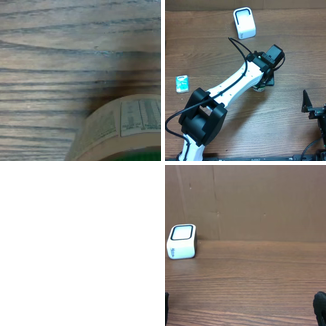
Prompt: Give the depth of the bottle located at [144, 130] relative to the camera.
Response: Around 8.4 cm.

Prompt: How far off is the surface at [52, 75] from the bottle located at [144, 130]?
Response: Around 8.1 cm, point to point.

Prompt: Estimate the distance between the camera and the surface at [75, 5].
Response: About 14.9 cm from the camera.

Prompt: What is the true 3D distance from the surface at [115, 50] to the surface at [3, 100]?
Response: Around 6.3 cm.

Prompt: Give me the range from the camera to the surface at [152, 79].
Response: The depth is 14.7 cm.

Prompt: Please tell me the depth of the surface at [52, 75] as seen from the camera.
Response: Somewhere near 15.7 cm.

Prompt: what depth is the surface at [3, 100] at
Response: I'd say 16.4 cm.

